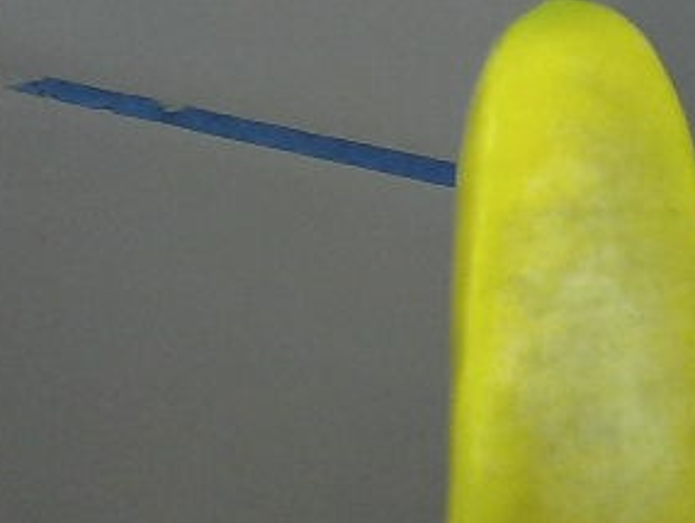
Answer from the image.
Input: Say the depth of pixel 8,54.
Output: 55.5 centimeters
Input: Is it more than 30 centimeters from the camera to pixel 154,139?
Output: yes
Input: Pixel 419,210 — depth?
Output: 45.4 centimeters
Input: I'm wondering how far pixel 8,54 is from pixel 151,137.
Output: 9.6 centimeters
Input: camera to pixel 193,268 distance pls
Output: 49.2 centimeters
Input: Estimate how far from the lens pixel 168,487 is.
Output: 47.8 centimeters
Input: How far does pixel 151,137 lie from the point of view of this shot?
Output: 51.3 centimeters
Input: How far is pixel 300,448 to pixel 154,139?
Output: 15.4 centimeters
